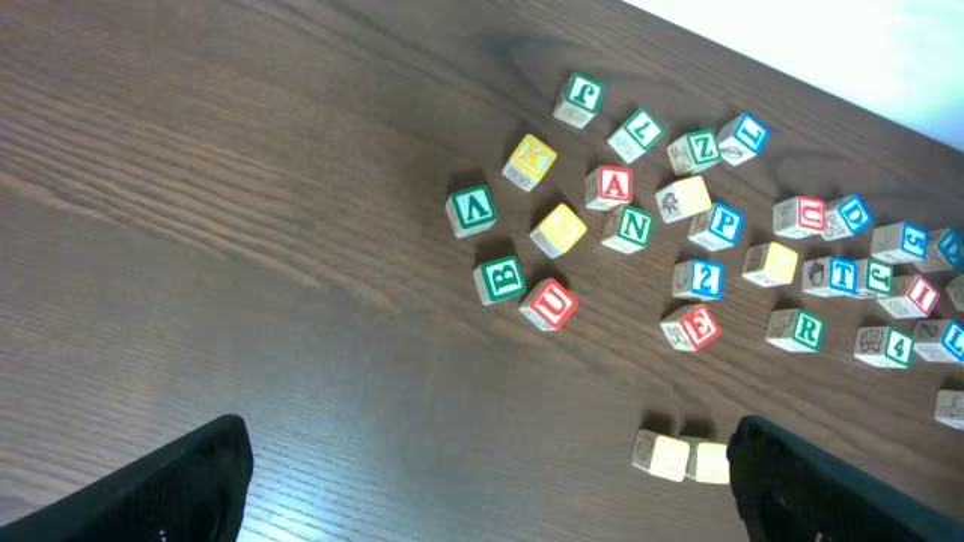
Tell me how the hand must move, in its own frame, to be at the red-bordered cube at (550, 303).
right: 50 millimetres, down: 117 millimetres, forward: 260 millimetres
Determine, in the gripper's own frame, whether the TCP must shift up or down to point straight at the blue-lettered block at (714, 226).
down
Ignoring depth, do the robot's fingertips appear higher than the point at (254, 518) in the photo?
yes
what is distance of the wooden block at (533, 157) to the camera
395 millimetres
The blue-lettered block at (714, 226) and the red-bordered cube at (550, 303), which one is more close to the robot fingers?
the red-bordered cube
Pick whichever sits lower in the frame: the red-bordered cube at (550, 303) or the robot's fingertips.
the robot's fingertips
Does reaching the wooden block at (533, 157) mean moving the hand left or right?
right
